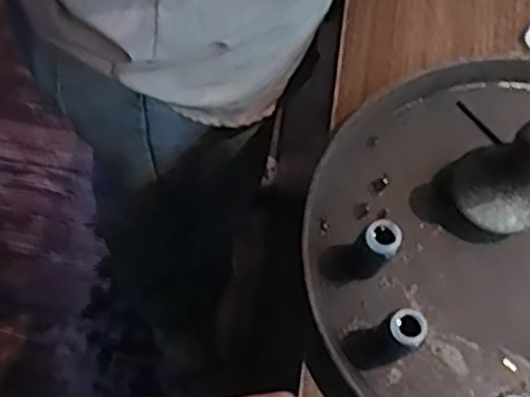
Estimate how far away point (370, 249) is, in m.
0.496
